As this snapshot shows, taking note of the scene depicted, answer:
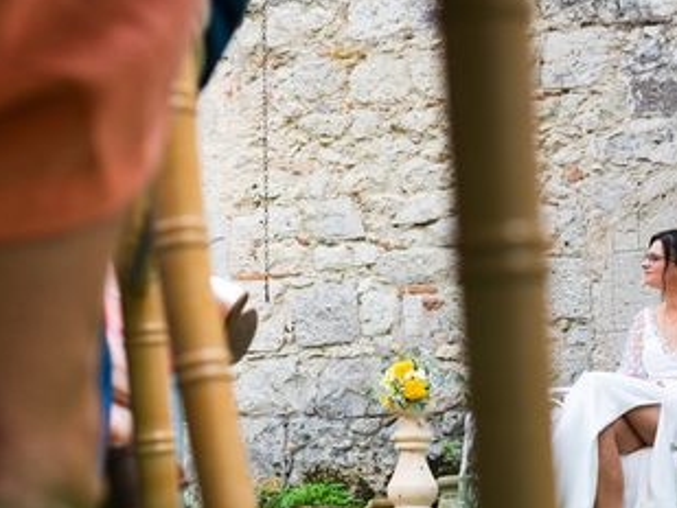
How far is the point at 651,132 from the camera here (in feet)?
30.5

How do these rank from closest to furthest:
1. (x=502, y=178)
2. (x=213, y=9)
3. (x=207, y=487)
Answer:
(x=502, y=178)
(x=207, y=487)
(x=213, y=9)

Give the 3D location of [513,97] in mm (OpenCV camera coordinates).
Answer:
(95, -85, 1125)

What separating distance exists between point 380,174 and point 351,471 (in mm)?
1385

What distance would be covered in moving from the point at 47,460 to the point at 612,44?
8422mm

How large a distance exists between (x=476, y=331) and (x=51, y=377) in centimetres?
24

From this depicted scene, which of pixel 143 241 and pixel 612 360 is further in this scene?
pixel 612 360

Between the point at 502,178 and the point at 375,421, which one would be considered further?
the point at 375,421

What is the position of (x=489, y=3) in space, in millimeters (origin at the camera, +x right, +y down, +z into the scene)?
(82, -137, 1130)

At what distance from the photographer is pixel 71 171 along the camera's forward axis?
46.5 inches

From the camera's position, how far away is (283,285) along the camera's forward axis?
31.4ft

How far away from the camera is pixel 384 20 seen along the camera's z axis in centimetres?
965

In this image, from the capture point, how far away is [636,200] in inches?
365

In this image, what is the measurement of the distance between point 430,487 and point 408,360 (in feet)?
2.74

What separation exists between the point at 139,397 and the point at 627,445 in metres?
6.26

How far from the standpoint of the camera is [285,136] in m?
9.69

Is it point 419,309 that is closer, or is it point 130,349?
point 130,349

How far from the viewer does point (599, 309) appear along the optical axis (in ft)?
30.4

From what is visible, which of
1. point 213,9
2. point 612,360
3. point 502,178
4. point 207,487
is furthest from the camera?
point 612,360

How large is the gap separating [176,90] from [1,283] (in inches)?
30.5

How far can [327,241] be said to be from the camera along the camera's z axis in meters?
9.57

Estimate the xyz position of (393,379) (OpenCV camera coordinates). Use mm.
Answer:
(223, 512, 8378)

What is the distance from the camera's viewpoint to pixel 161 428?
6.67 feet
